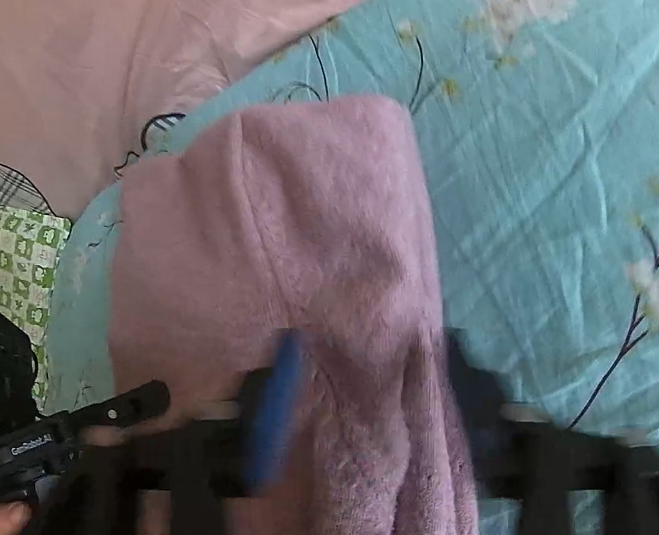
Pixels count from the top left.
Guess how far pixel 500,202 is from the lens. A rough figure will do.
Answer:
Around 14 cm
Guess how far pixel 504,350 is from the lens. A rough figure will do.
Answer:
Around 13 cm
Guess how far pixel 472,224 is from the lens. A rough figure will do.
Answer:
Around 15 cm
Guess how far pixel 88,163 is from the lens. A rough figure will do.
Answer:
Around 40 cm
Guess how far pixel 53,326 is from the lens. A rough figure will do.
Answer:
Around 50 cm
